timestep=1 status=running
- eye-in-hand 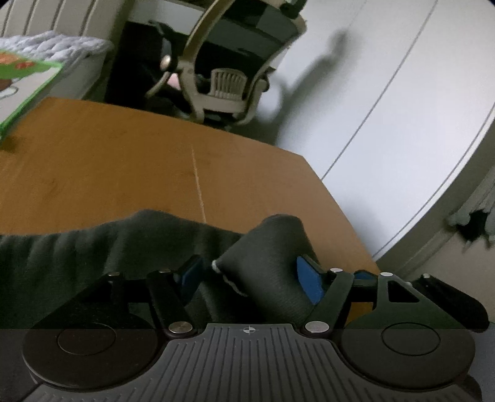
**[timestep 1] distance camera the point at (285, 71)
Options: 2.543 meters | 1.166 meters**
1.166 meters

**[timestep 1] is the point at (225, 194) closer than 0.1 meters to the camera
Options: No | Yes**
No

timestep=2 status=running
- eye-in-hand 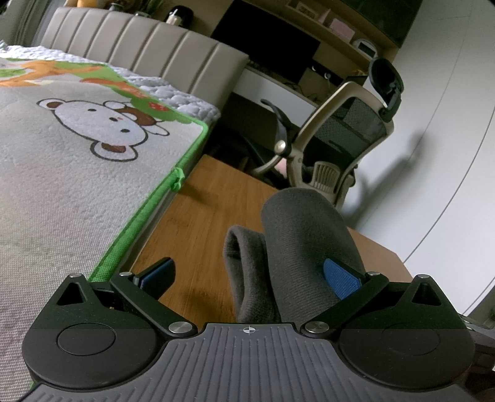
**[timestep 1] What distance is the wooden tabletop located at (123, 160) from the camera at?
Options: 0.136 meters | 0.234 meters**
0.234 meters

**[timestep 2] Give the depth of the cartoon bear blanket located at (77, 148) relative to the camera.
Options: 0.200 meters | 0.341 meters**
0.200 meters

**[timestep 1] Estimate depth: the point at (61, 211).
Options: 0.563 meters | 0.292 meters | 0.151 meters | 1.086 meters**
0.151 meters

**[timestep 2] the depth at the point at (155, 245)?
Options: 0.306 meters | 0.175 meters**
0.175 meters

